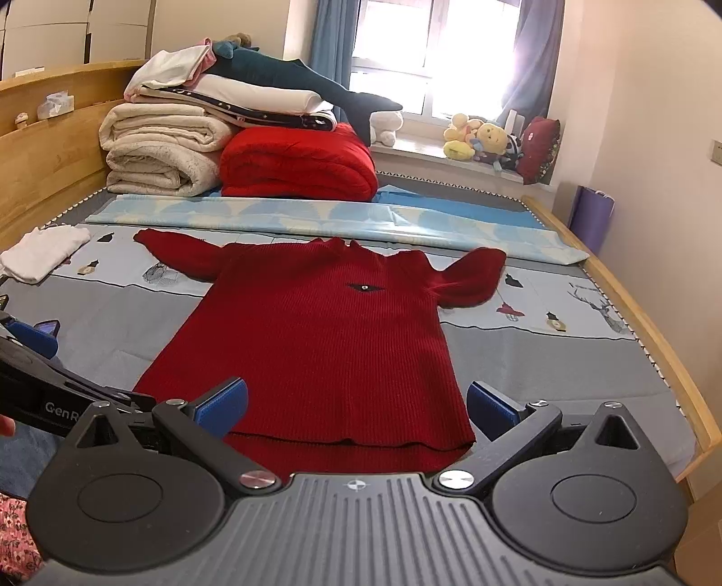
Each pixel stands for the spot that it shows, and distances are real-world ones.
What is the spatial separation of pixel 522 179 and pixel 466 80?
0.996m

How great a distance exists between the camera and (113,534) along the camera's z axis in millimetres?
34

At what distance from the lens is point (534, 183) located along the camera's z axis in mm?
1537

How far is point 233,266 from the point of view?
71.8cm

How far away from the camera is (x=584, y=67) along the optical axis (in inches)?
44.84

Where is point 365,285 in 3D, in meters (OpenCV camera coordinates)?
(0.016, -0.041, 0.752)

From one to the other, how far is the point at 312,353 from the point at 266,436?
0.178 m

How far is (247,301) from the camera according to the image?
651 millimetres

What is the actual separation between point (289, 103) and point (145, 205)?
0.638 meters

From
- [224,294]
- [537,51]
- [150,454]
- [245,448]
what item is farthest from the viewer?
[537,51]

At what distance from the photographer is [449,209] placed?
4.185 feet

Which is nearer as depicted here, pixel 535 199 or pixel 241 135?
pixel 241 135

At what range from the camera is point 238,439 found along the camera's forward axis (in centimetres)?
41.2

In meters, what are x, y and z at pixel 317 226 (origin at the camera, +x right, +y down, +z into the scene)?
(-0.121, -0.228, 0.980)

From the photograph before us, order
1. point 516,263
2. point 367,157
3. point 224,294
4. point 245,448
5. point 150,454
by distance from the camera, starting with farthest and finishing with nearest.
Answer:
point 367,157 → point 516,263 → point 224,294 → point 245,448 → point 150,454

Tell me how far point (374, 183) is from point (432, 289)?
576 mm

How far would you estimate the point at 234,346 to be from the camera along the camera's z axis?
549 millimetres

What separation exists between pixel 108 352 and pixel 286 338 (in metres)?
0.343

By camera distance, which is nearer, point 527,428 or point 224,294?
point 527,428

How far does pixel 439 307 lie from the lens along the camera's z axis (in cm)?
73.0

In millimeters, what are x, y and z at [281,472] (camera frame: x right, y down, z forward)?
(-98, 216, 385)

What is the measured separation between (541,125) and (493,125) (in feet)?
0.875

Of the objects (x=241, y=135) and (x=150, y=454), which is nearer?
(x=150, y=454)
